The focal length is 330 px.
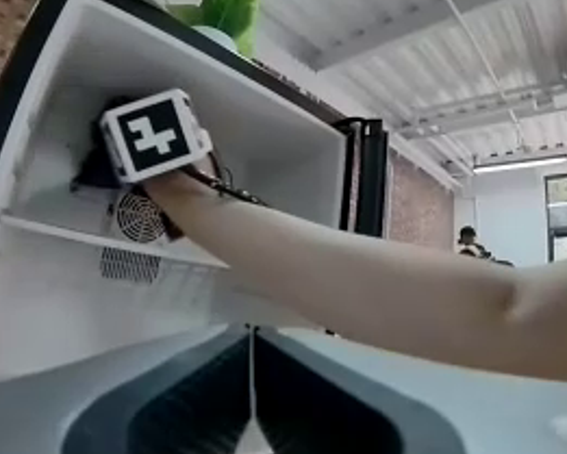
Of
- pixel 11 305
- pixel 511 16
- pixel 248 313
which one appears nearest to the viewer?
pixel 11 305

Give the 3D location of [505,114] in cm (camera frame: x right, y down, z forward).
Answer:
(223.6, -104.4, 287.8)

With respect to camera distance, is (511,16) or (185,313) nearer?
(185,313)

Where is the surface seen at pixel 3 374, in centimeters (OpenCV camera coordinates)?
(-33.5, 19.8, 31.8)

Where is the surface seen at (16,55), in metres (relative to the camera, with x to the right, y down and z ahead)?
(-0.200, -0.122, 0.178)

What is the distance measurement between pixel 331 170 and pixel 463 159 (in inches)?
169.68

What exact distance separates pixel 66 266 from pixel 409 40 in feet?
8.599

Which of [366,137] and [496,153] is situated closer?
[366,137]

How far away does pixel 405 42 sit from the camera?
7.239ft

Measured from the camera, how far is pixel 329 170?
0.443 m

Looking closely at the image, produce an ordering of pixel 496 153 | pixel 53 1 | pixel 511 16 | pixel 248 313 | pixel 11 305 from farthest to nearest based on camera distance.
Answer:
pixel 496 153 → pixel 511 16 → pixel 248 313 → pixel 11 305 → pixel 53 1

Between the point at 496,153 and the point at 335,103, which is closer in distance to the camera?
the point at 335,103

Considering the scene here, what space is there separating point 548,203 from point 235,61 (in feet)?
15.640

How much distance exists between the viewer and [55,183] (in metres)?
0.367

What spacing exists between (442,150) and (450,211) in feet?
3.512

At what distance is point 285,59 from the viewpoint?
2.460 m

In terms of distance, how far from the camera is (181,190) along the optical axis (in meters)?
0.298

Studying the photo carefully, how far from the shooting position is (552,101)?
245.8 cm

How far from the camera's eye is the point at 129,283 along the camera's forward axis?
44.2 cm

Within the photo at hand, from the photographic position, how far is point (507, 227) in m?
3.889

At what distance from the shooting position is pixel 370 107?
10.819 feet

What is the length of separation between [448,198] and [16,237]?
4940 millimetres

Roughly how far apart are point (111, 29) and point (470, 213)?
4800 mm
